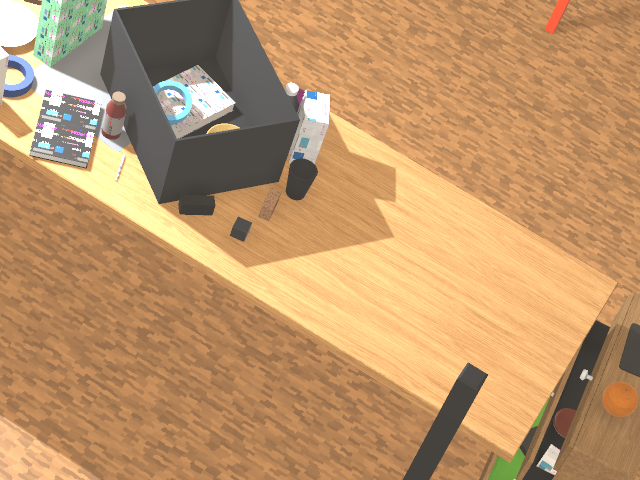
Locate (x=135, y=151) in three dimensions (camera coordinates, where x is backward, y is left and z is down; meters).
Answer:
(-4.106, 0.423, -0.203)

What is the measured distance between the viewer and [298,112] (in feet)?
13.713

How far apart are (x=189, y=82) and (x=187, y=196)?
352 mm

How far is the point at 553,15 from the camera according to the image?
19.317 ft

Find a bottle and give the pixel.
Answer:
(114, 116)

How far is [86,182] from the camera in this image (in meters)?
4.022

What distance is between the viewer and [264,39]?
18.409ft

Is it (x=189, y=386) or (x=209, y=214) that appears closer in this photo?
(x=209, y=214)

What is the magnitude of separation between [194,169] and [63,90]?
41.9 cm

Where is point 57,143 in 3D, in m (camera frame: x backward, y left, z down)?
(-4.047, 0.593, -0.218)

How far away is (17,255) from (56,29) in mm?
962

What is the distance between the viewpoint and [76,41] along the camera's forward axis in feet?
13.915

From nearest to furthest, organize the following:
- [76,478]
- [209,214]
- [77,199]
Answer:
1. [209,214]
2. [76,478]
3. [77,199]

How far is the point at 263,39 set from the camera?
18.406 feet

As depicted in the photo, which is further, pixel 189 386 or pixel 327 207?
pixel 189 386

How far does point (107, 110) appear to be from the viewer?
405.4cm

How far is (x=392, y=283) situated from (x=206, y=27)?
2.505 ft

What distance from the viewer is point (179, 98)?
13.779 ft
